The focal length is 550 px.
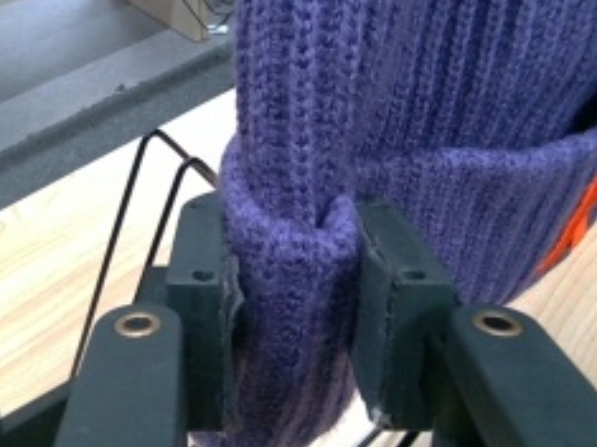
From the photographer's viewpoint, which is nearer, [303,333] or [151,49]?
[303,333]

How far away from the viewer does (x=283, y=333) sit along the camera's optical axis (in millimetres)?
92

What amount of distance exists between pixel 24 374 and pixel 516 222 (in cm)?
32.2

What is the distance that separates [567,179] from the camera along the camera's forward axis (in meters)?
0.120

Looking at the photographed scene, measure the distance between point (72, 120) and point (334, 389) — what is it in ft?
4.885

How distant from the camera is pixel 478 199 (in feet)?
0.378

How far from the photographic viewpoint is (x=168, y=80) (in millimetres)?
1573

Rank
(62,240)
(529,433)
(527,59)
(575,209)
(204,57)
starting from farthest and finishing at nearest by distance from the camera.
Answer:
(204,57) → (62,240) → (575,209) → (527,59) → (529,433)

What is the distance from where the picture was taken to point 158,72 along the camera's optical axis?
62.38 inches

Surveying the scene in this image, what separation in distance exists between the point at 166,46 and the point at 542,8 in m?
1.724

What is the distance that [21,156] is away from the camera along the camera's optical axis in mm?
1318

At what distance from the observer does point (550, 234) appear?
0.141 m

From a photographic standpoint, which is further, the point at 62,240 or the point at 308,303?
the point at 62,240

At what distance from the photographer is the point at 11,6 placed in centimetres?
181.3

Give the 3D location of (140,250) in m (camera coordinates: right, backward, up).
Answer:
(-0.121, -0.410, -0.020)

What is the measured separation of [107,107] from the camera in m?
1.465

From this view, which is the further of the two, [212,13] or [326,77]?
[212,13]

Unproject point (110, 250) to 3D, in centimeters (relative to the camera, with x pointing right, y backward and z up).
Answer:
(-14.3, -40.6, -2.0)

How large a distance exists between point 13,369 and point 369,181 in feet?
1.065

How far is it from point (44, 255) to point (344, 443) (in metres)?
0.252

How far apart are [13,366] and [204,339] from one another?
12.86 inches

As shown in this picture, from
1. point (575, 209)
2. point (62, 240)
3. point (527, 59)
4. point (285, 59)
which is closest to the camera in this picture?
point (285, 59)

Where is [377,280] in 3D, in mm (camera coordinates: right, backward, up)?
(11, -83, -8)
